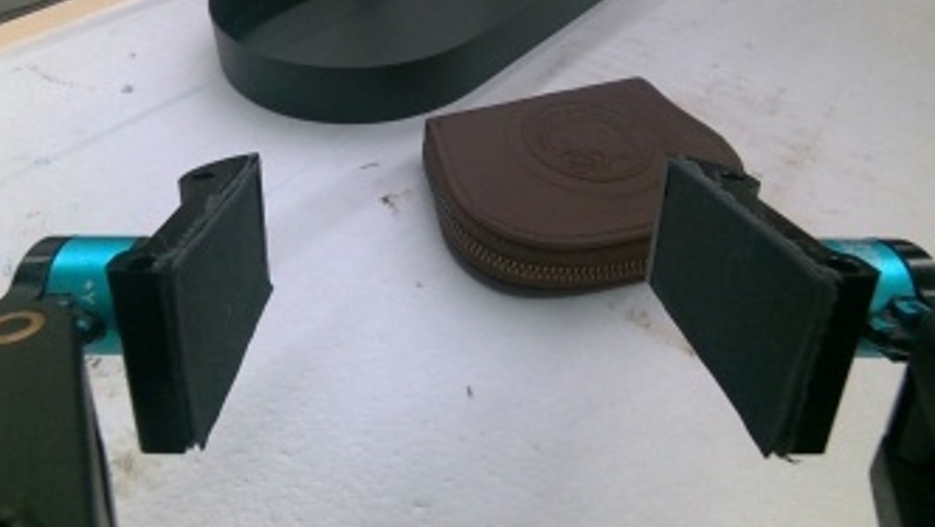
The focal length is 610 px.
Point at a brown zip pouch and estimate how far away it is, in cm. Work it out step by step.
Location: (544, 164)
Edges: (440, 218), (739, 158)
Size in pixels = √((739 - 440)² + (218 - 158)²) = 305 px
True size ≈ 11.0 cm
Distance from the camera = focal length × true size / size in pixels = 610 × 11.0 / 305 = 22.0 cm
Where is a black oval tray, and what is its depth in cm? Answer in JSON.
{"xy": [373, 15], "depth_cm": 35.3}
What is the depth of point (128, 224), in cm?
23.3
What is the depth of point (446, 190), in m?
0.211
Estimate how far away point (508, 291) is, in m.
0.208
